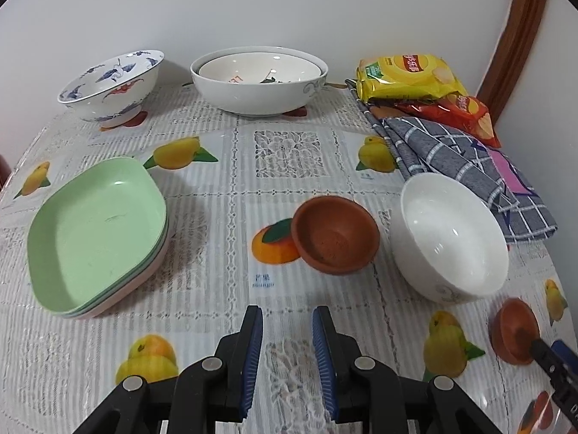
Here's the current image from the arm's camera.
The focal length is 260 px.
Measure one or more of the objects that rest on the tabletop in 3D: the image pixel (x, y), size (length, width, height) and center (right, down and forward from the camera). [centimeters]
- brown clay bowl: [334, 235]; [6.9, 6.8, 2.9]; [3.7, 1.9, 21.8] cm

